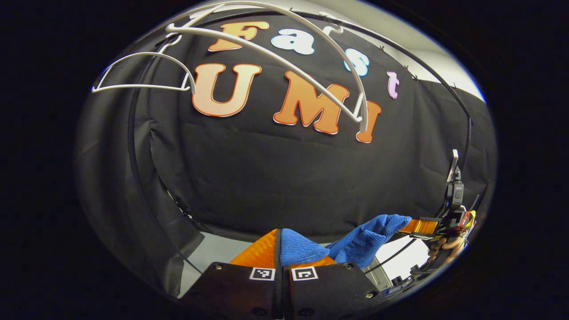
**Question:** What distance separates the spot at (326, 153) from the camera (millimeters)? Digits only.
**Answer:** 766

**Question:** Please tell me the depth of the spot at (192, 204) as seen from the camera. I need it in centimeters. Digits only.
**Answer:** 78.2

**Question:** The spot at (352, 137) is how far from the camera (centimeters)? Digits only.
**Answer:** 74.8

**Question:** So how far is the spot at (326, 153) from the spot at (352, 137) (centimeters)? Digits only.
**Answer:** 19.8

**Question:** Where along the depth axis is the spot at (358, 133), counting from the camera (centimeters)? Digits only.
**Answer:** 74.3

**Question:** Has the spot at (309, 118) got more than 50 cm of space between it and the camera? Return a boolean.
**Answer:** True

